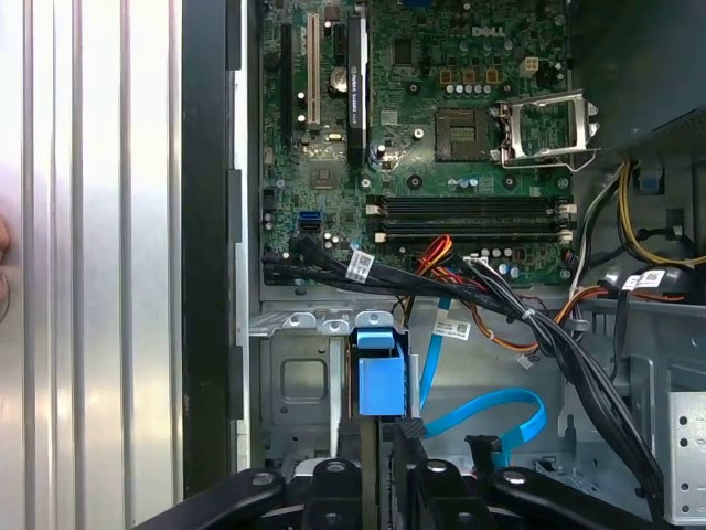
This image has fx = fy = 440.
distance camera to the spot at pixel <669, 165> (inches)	13.5
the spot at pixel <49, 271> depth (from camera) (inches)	14.0
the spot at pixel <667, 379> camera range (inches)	9.6
